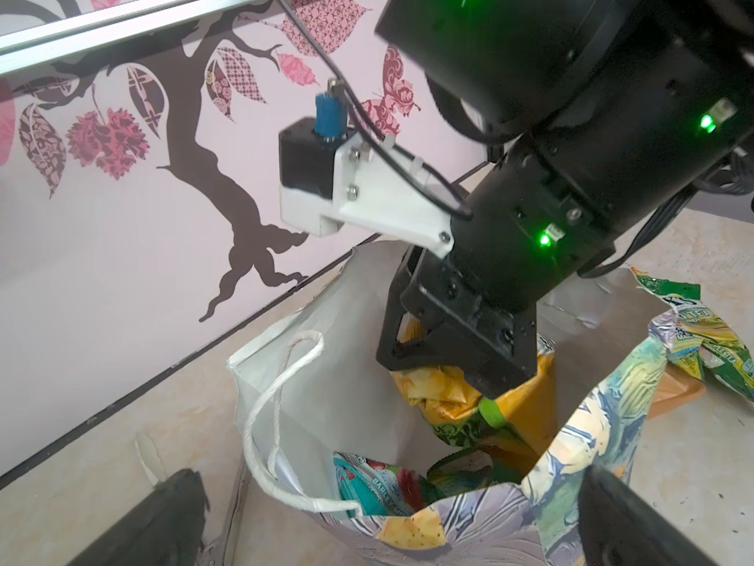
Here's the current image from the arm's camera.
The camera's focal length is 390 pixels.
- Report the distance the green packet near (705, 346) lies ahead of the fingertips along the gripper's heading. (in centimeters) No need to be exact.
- Roughly 24 centimeters.
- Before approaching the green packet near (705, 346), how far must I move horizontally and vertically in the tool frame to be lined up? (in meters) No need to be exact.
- 0.31 meters right, 0.14 meters down.
